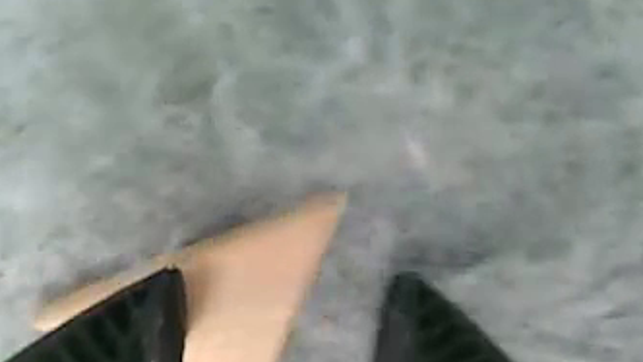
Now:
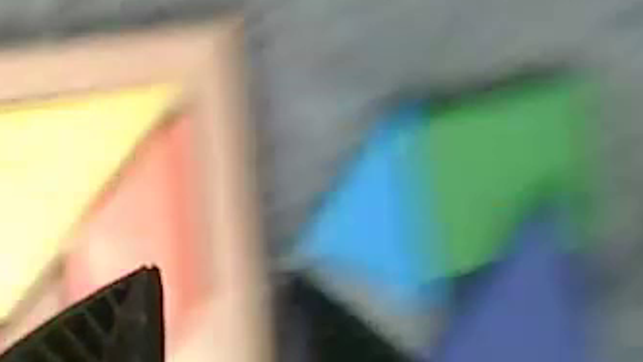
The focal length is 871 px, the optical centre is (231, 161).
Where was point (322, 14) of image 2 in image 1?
out of view
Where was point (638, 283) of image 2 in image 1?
out of view
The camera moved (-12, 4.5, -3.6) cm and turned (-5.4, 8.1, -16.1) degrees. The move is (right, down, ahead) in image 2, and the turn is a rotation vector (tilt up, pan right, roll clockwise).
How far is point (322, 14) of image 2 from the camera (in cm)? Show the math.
In image 1: out of view, so can't triangulate
Depth ≈ 17.0 cm
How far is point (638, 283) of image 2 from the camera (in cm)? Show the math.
In image 1: out of view, so can't triangulate
Depth ≈ 19.0 cm
